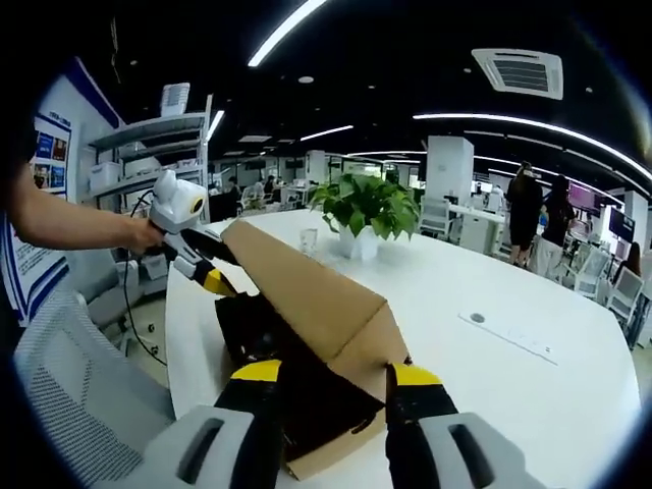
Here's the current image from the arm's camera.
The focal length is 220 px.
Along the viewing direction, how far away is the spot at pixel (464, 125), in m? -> 3.61 m
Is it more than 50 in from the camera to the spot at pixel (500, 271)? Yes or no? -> no
